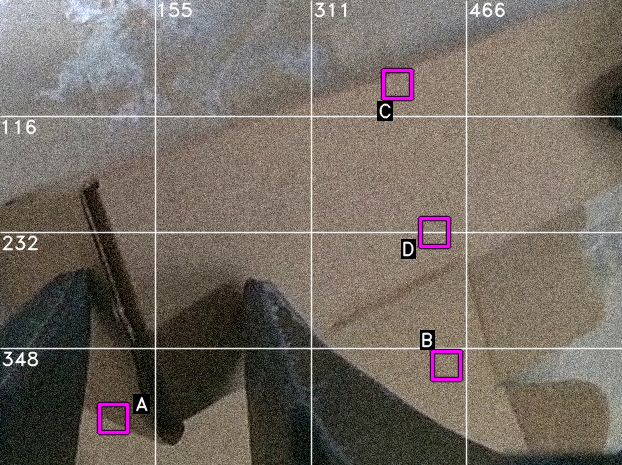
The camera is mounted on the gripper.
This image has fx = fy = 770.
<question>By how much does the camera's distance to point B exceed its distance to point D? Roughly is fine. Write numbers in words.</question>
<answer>Fourteen centimetres.</answer>
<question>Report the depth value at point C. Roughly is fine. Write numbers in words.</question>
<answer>Eighteen centimetres.</answer>
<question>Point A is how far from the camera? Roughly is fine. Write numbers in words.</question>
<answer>Sixteen centimetres.</answer>
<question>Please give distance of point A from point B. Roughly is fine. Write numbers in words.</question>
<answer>Nineteen centimetres.</answer>
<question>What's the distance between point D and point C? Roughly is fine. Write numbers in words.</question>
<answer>Three centimetres.</answer>
